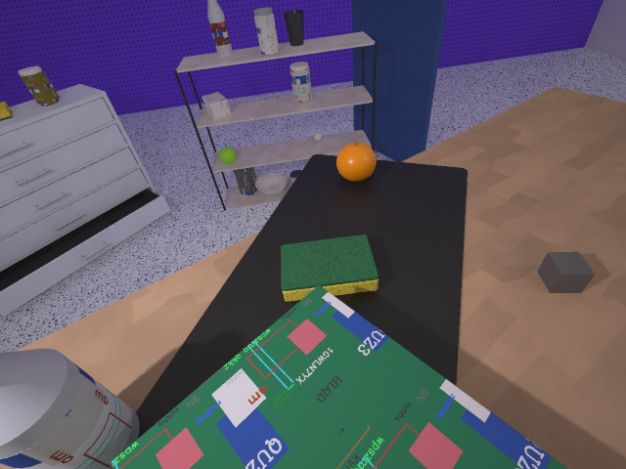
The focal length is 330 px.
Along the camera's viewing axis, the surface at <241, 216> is 162.0 cm out.
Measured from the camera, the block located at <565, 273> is 35.4 cm away.
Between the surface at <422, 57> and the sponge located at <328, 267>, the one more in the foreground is the sponge located at <328, 267>.
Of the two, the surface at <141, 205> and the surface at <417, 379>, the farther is the surface at <141, 205>.
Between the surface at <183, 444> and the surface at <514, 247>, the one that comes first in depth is the surface at <183, 444>.
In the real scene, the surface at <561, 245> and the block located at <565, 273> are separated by 9.1 cm, point to point.
